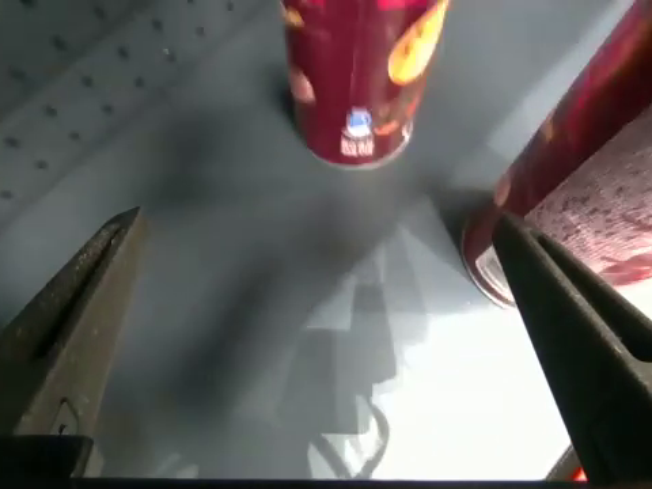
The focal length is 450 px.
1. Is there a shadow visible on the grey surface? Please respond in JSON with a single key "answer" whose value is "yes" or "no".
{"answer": "yes"}
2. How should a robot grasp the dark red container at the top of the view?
Grip its sides gently, keeping it upright.
3. Say the depth of pixel (29, 241).
232 mm
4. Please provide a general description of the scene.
Two dark red cylindrical containers with colourful printed designs are located on a smooth grey surface, one near the top and one at the right. The dark jaws of a gripper extend into view from the left and right. A bright patch of light and several shadows fall across the surface, and a panel with small dark holes is visible at the upper left.
